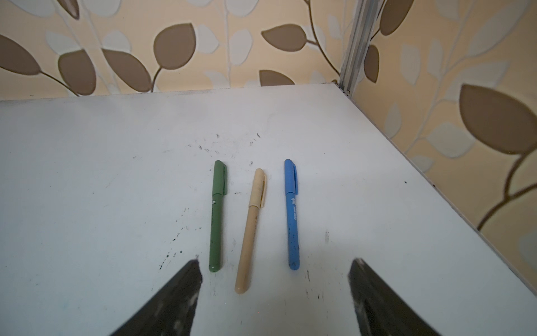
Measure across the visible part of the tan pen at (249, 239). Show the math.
True size ≈ 13.5 cm
Edges: (240, 293), (262, 170)
Apparent size = √((262 − 240)² + (293 − 170)²) = 125 px
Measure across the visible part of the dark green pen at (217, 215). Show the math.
True size ≈ 13.0 cm
Edges: (214, 271), (221, 161)
Apparent size = √((221 − 214)² + (271 − 161)²) = 110 px
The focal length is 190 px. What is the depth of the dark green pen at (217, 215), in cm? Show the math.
Distance = focal length × true size ÷ apparent size = 190 × 13.0 ÷ 110 = 22.5 cm
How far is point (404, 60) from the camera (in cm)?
36.6
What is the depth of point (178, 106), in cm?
39.9
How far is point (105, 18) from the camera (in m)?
0.374
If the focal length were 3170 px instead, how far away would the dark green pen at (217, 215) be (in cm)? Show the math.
Distance = focal length × true size ÷ apparent size = 3170 × 13.0 ÷ 110 = 374.6 cm
